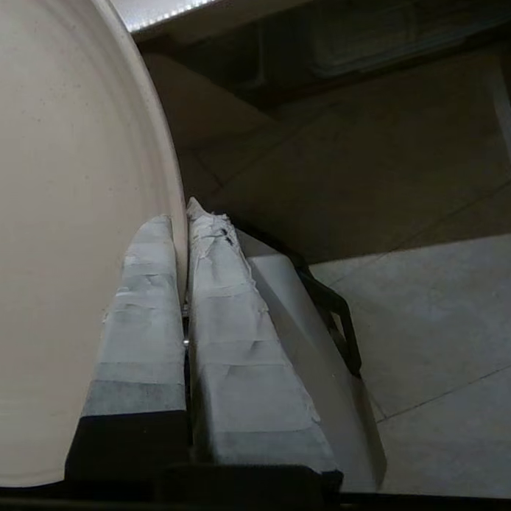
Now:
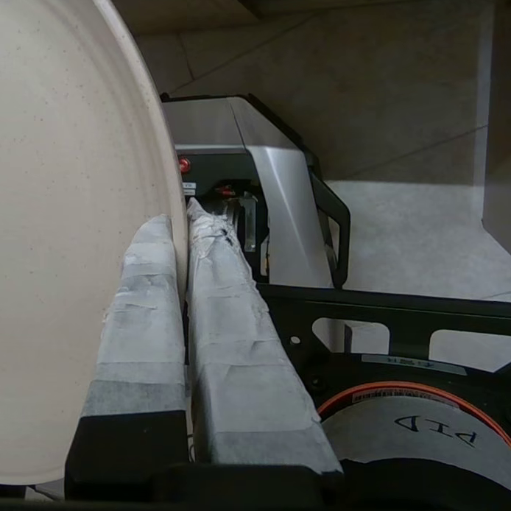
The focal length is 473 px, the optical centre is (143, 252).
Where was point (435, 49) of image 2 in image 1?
[453, 114]
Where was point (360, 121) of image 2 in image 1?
[397, 192]
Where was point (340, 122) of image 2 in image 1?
[378, 197]
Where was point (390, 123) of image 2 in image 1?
[428, 188]
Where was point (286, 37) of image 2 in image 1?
[304, 131]
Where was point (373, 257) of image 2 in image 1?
[445, 318]
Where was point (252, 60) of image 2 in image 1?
[276, 157]
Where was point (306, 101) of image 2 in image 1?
[339, 184]
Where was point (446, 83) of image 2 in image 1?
[473, 142]
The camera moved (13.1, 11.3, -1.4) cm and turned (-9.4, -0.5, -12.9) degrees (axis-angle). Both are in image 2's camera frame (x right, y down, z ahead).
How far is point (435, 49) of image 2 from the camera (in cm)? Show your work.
Same point in image 1: (453, 114)
Lens distortion: small
With the camera's turn undone = (453, 114) rotated by (9.4, 0.5, 12.9) degrees = (508, 104)
Shift in x = 508 - 435 = 73 px
Pixels from centre = 508 - 143 = 365 px
Depth = (focal length * move right - pixels from centre * move ahead) / shift = (473 * 13.1 - 365 * (-1.4)) / 73 = (6196.3 - (-511)) / 73 = 6707.3 / 73 = 91.9 cm
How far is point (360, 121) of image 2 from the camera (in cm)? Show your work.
Same point in image 1: (397, 192)
Lens distortion: small
With the camera's turn undone = (397, 192) rotated by (9.4, 0.5, 12.9) degrees = (425, 173)
Shift in x = 425 - 360 = 65 px
Pixels from centre = 425 - 143 = 282 px
Depth = (focal length * move right - pixels from centre * move ahead) / shift = (473 * 13.1 - 282 * (-1.4)) / 65 = (6196.3 - (-394.8)) / 65 = 6591.1 / 65 = 101.4 cm
